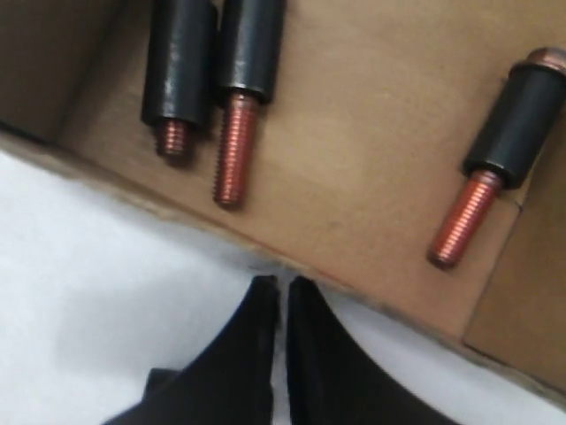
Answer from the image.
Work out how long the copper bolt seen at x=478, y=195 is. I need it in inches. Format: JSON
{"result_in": 1.3}
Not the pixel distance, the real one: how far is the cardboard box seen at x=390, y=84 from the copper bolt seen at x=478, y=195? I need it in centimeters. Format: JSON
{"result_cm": 4.5}
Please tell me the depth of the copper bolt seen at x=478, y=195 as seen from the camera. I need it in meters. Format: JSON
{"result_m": 0.134}
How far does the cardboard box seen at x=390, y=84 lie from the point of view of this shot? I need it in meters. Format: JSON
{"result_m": 0.142}
